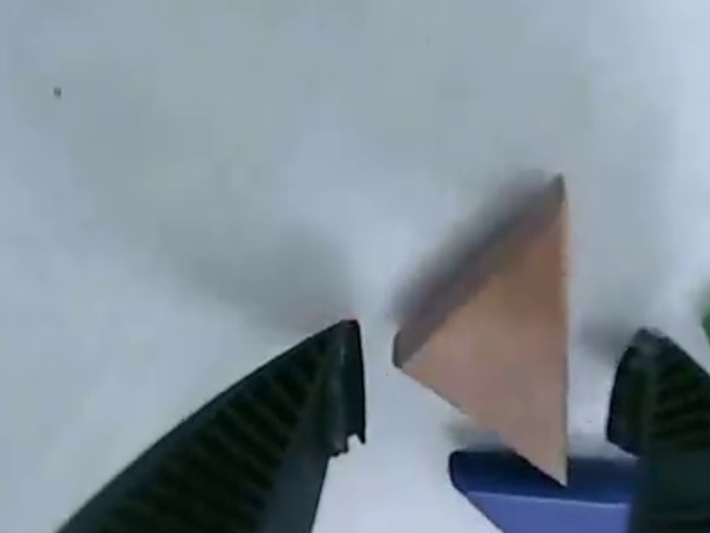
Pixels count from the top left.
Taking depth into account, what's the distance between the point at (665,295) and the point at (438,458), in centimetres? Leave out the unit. 4.5
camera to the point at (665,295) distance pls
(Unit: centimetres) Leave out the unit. 11.5
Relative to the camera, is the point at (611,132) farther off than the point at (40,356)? Nope
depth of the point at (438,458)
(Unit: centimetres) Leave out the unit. 13.2
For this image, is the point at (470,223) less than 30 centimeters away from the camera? Yep
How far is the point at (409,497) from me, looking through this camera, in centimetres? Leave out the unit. 13.7
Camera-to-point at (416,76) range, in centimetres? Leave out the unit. 10.5
